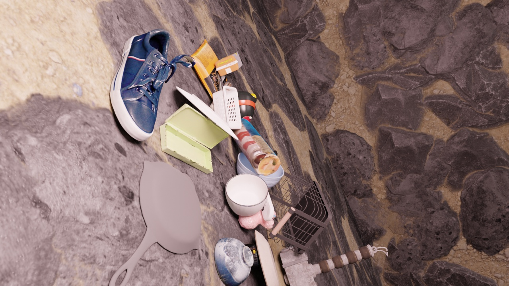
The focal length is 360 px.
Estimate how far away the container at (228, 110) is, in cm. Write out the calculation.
Opposite edges: (225, 85), (231, 129)
Actual span ≈ 13.5 cm
Span in pixels = √((231 − 225)² + (129 − 85)²) = 44 px
Distance = focal length × actual span ÷ span in pixels = 360 × 13.5 ÷ 44 = 110.5 cm
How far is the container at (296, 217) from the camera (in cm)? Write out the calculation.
Opposite edges: (301, 174), (301, 253)
Actual span ≈ 24.3 cm
Span in pixels = 253 − 174 = 79 px
Distance = focal length × actual span ÷ span in pixels = 360 × 24.3 ÷ 79 = 110.7 cm
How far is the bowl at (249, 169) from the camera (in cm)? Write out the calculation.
Opposite edges: (236, 163), (281, 178)
Actual span ≈ 14.8 cm
Span in pixels = √((281 − 236)² + (178 − 163)²) = 47 px
Distance = focal length × actual span ÷ span in pixels = 360 × 14.8 ÷ 47 = 113.4 cm
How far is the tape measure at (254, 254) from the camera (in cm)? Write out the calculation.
Opposite edges: (249, 243), (257, 266)
Actual span ≈ 6.2 cm
Span in pixels = √((257 − 249)² + (266 − 243)²) = 24 px
Distance = focal length × actual span ÷ span in pixels = 360 × 6.2 ÷ 24 = 93.0 cm
